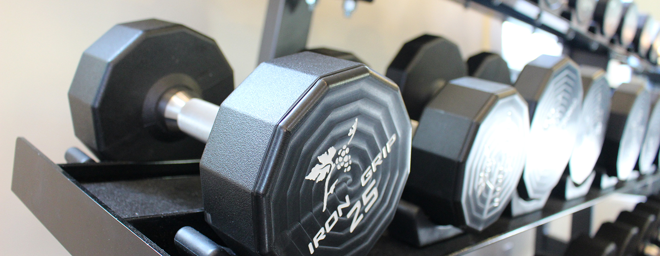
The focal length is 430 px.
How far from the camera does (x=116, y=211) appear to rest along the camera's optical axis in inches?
17.2

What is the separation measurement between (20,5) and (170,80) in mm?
231

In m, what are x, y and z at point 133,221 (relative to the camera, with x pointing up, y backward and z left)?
(-0.09, -0.41, 0.19)

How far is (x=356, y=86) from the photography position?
35cm

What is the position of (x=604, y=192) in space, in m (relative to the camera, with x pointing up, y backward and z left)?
(-0.16, -1.09, -0.69)

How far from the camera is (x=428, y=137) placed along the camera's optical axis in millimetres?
533

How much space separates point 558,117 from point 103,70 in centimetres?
67

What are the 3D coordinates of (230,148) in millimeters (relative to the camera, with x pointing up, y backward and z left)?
(-16, -333, 77)

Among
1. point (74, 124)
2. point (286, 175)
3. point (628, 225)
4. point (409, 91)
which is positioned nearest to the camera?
point (286, 175)

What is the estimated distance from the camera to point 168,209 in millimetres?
461

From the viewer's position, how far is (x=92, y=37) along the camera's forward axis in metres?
0.65

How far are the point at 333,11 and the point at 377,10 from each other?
17 centimetres

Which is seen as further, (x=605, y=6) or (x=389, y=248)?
(x=605, y=6)

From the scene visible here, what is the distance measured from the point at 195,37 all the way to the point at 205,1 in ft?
0.69

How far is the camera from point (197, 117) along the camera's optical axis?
1.63ft

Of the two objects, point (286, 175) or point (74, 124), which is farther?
point (74, 124)

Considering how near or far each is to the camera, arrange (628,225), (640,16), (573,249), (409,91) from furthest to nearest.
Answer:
(640,16)
(628,225)
(573,249)
(409,91)

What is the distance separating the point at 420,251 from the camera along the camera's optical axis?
1.86 ft

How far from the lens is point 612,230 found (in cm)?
117

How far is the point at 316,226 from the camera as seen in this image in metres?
0.36

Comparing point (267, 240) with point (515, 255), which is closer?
point (267, 240)

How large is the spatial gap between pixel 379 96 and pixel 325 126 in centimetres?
7

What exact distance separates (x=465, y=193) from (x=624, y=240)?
0.89m
